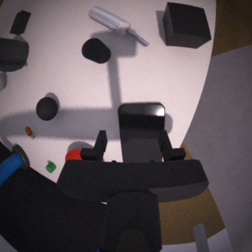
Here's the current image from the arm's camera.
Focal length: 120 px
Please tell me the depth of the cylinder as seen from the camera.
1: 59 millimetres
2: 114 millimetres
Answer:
2
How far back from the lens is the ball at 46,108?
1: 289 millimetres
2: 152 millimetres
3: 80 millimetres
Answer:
2
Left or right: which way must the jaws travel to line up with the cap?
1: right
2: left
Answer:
2
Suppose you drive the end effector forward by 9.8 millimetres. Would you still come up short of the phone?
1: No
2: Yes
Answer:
2
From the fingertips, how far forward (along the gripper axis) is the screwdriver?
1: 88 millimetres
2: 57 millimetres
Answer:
2
